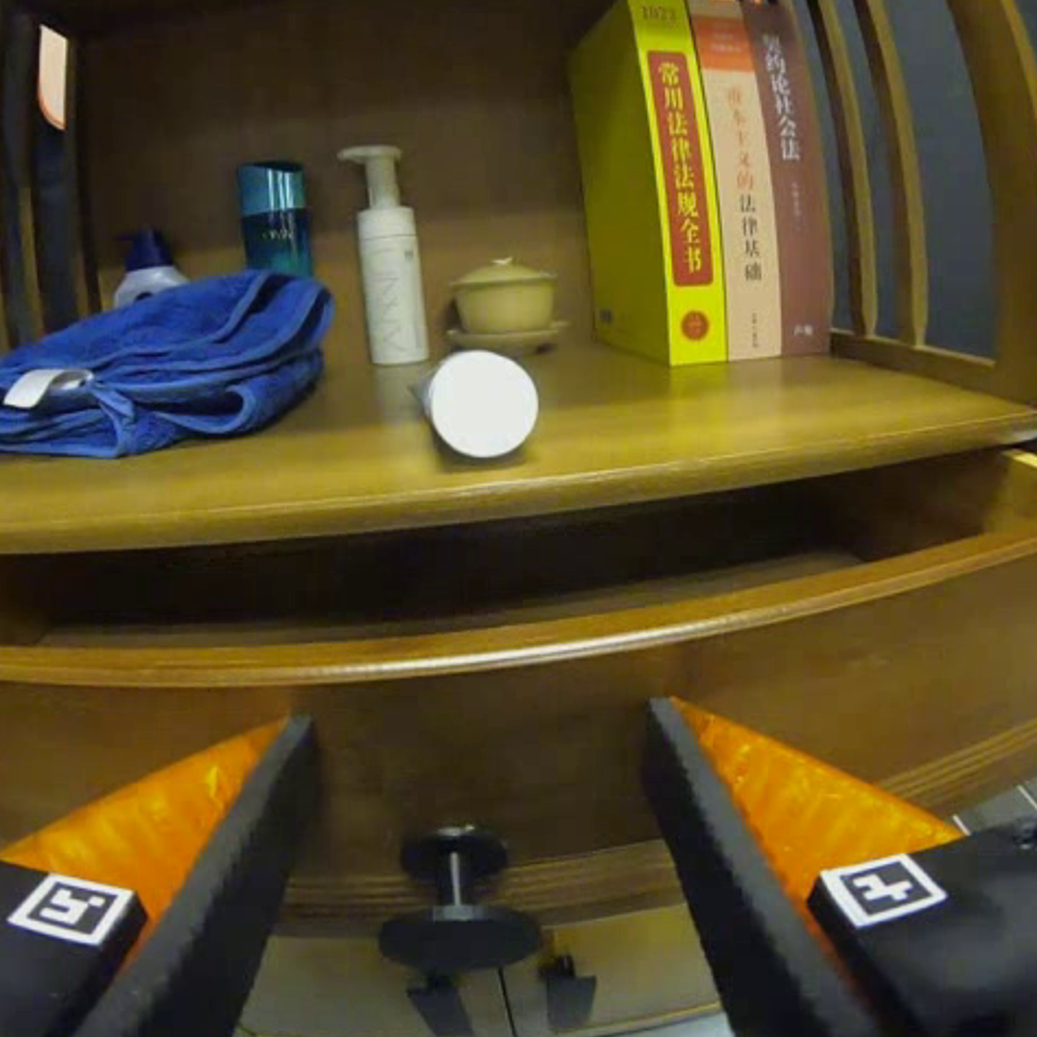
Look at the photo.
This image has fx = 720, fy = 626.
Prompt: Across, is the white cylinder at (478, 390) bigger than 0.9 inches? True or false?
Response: True

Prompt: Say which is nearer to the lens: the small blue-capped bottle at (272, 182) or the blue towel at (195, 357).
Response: The blue towel

